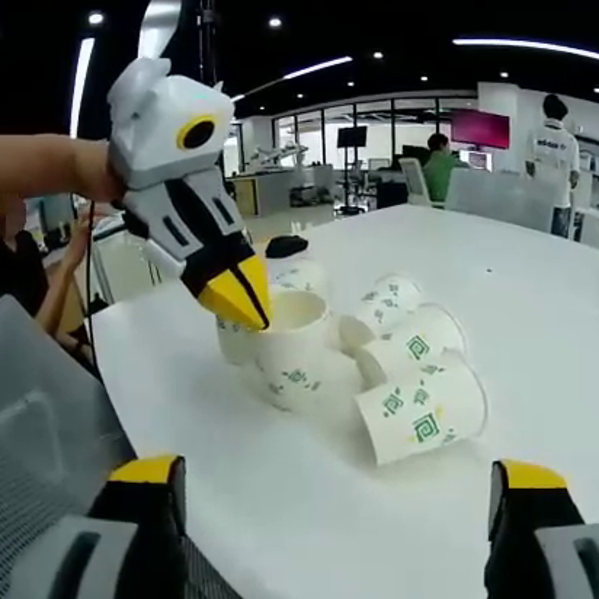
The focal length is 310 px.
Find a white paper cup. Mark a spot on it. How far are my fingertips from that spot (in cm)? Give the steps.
Where the fingertips would meet: at (361, 441), depth ≈ 12.8 cm
White paper cup: at (303, 275), depth ≈ 38.0 cm
Forward = object depth - fingertip depth = 38.0 - 12.8 = 25.2 cm
Right of the fingertips ≈ -5.3 cm
Down from the fingertips ≈ -10.8 cm
Straight-line distance = √(forward² + right² + down²) = √(25.2² + (-5.3)² + (-10.8)²) = 27.9 cm
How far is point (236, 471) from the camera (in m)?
0.206
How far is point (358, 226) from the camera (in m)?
0.867
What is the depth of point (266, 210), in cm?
472.6
